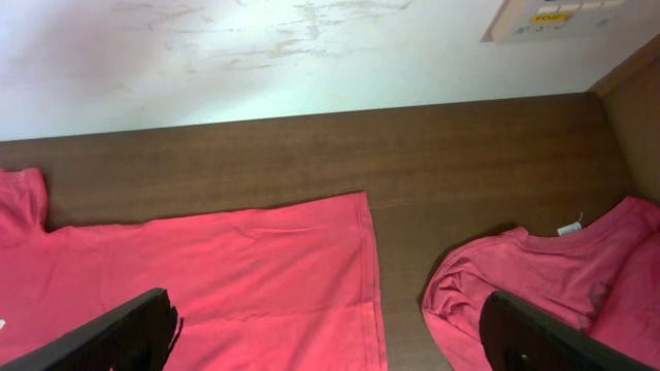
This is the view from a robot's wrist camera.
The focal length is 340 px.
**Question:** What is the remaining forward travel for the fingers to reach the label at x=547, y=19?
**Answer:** 11.7 inches

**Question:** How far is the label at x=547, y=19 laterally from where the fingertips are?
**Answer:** 8.5 inches to the right

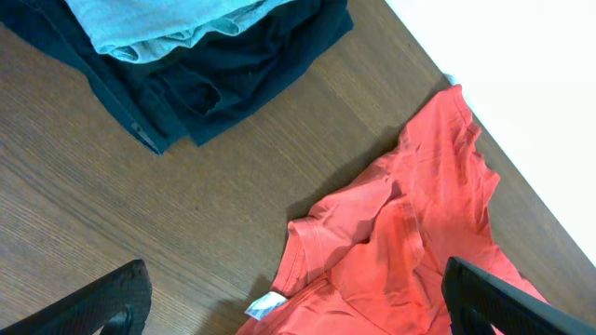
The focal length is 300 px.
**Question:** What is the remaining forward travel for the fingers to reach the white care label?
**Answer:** 6.1 inches

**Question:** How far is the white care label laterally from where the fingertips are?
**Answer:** 1.1 inches to the left

